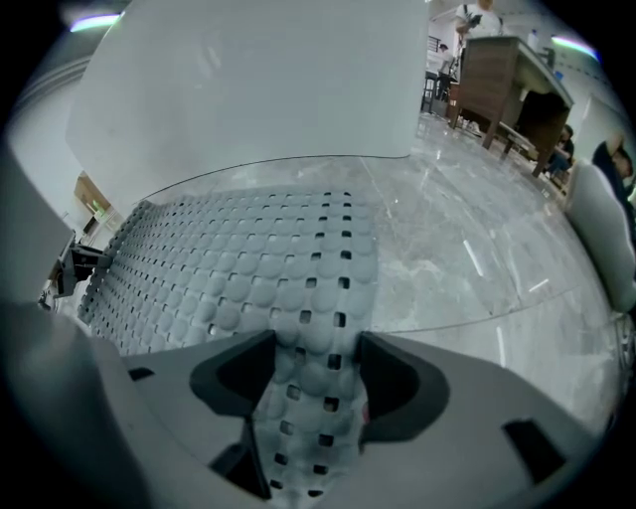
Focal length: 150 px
> Depth to the spot at pixel x=378, y=156, please. Give it in centimetres. Reply in plain English.
The estimated depth of the spot at pixel x=378, y=156 from the camera is 27.3 cm.
> Depth to the spot at pixel x=404, y=220, please. Give it in centimetres. Reply in plain English.
The estimated depth of the spot at pixel x=404, y=220 from the camera is 16.5 cm.
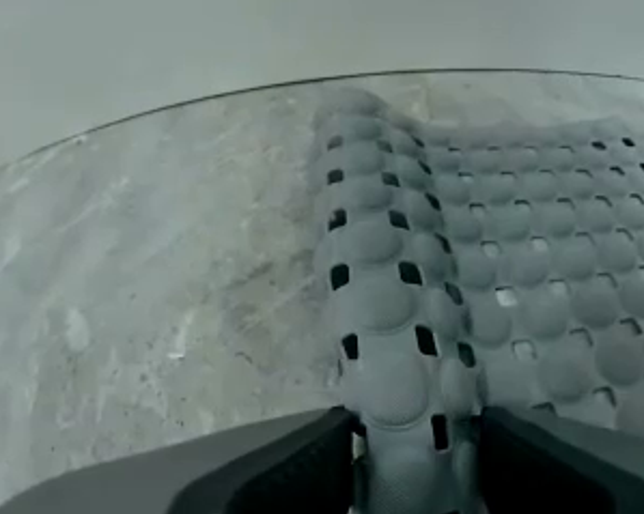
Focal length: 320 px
> Depth to the spot at pixel x=530, y=69, please. Give it in centimetres. Reply in plain English.
The estimated depth of the spot at pixel x=530, y=69 from the camera is 25.4 cm.
> Depth to the spot at pixel x=530, y=138, please. Give it in centimetres. Reply in plain English.
The estimated depth of the spot at pixel x=530, y=138 from the camera is 14.0 cm.
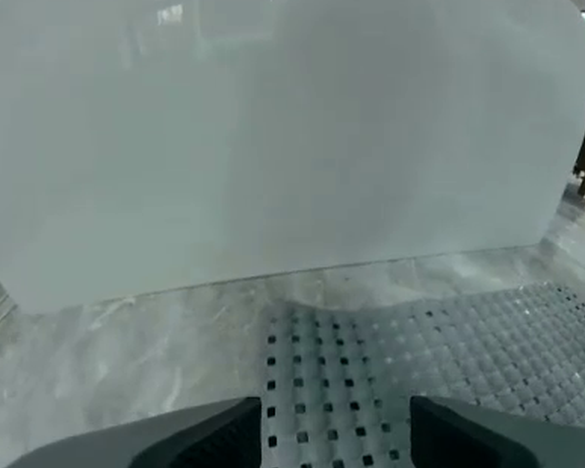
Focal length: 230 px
> Depth to the spot at pixel x=197, y=177, please. Give it in centimetres. Reply in plain English.
The estimated depth of the spot at pixel x=197, y=177 from the camera is 31.5 cm.
> Depth to the spot at pixel x=289, y=381, please. Give it in centimetres. Reply in plain English.
The estimated depth of the spot at pixel x=289, y=381 from the camera is 21.1 cm.
